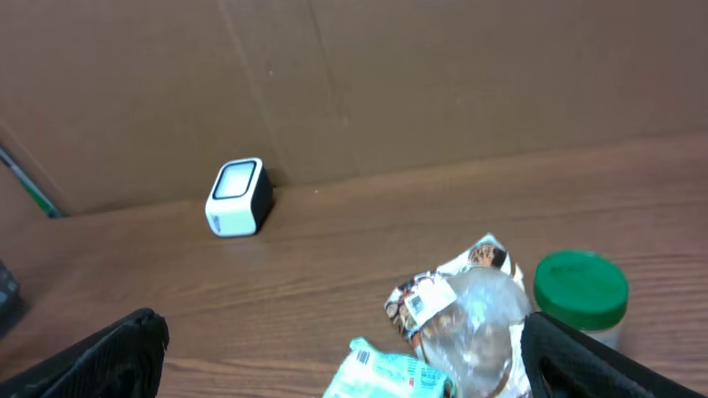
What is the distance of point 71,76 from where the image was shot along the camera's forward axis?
67.5cm

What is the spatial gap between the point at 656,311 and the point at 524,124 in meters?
0.331

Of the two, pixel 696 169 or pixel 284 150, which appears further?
pixel 284 150

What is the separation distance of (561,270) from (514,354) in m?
0.080

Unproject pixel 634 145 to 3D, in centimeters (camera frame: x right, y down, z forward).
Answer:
(43.5, -7.9, 54.4)

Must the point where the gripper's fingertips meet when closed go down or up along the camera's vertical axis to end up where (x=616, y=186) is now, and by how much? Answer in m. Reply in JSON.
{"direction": "up", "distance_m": 0.050}

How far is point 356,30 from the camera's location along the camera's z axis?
537mm

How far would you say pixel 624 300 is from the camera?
26.4 centimetres

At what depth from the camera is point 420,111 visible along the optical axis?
0.591 metres

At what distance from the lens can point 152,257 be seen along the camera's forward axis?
632 millimetres

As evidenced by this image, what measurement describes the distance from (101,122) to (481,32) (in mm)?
733

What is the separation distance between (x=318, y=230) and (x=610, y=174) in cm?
43.5

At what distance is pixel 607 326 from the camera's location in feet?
0.883

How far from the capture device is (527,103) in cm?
55.5

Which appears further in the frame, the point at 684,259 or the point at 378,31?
the point at 378,31

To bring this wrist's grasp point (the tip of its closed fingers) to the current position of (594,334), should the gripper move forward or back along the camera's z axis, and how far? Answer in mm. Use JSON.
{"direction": "forward", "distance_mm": 177}

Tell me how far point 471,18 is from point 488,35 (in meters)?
0.035

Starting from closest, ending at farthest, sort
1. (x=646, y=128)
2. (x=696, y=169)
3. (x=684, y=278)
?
(x=684, y=278)
(x=696, y=169)
(x=646, y=128)

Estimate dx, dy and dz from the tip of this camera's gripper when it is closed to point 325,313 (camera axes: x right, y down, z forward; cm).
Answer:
(-3.0, 10.5, 33.6)

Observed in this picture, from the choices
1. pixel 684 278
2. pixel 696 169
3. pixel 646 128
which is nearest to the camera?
pixel 684 278

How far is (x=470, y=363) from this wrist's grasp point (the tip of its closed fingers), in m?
0.268

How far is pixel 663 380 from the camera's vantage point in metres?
0.062

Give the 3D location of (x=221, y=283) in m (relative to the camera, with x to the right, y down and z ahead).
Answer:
(-0.189, 0.127, 0.525)

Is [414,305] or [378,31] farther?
[378,31]

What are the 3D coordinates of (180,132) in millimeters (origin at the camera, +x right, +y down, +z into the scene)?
(-334, -128, 702)

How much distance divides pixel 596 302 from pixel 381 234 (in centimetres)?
29.3

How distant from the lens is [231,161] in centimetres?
65.7
